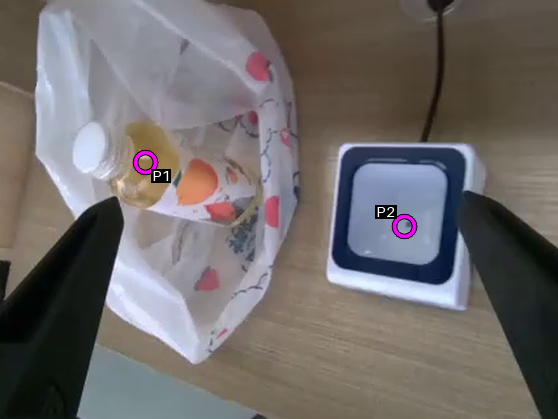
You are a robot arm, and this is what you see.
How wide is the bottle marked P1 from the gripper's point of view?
5.6 centimetres.
